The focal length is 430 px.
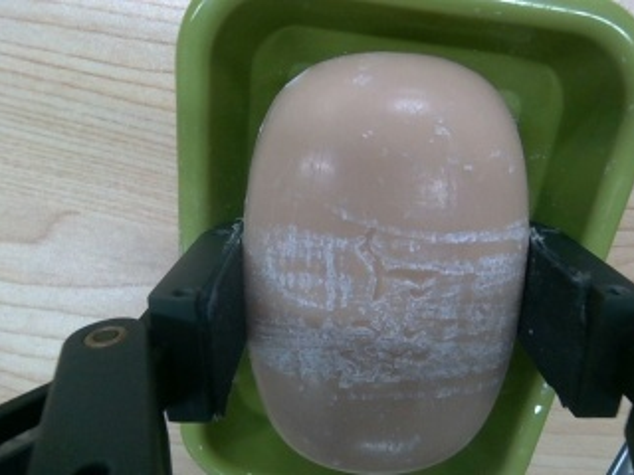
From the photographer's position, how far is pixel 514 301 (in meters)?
0.082

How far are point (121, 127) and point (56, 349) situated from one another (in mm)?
83

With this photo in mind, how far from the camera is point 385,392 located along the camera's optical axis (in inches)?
3.09

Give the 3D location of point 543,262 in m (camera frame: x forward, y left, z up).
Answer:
(0.077, -0.043, -0.005)

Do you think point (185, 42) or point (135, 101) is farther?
point (135, 101)

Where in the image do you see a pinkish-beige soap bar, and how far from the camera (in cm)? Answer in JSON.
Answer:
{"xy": [385, 198], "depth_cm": 6.7}

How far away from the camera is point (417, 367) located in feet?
0.252

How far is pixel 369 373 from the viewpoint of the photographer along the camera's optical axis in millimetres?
77

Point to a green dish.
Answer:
(607,119)

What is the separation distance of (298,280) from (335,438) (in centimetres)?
3.4

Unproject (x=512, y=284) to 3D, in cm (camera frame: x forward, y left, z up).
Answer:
(7.9, -3.7, -0.9)

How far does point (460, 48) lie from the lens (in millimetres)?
99

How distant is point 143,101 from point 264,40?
0.147 feet

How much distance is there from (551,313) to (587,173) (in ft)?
0.143

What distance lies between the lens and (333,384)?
79 mm

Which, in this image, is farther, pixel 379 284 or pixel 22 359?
pixel 22 359

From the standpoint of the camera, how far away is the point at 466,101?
68 millimetres

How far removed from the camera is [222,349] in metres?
0.074
